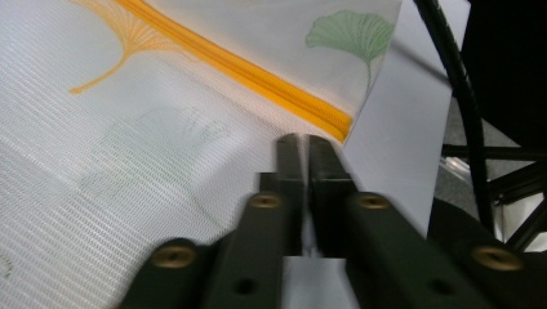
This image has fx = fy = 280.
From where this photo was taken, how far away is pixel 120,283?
Roughly 3.1 in
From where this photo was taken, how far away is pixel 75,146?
Roughly 3.5 in
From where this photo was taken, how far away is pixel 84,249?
Roughly 3.1 in
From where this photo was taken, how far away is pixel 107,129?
Roughly 3.7 in
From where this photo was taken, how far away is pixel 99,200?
Roughly 3.3 in
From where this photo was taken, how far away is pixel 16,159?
Roughly 3.2 in
